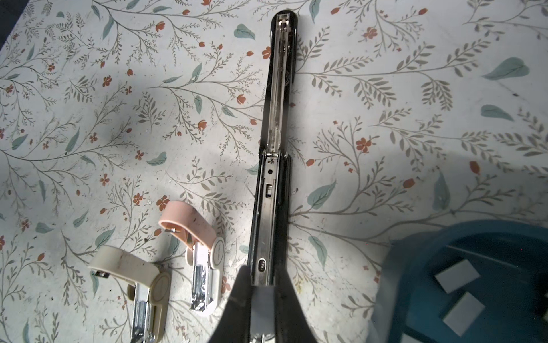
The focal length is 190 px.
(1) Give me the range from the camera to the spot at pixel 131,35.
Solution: 283 millimetres
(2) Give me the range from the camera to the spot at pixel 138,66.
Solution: 266 millimetres
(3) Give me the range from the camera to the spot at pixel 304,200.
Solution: 183 millimetres
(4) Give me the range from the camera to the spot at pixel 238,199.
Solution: 198 millimetres
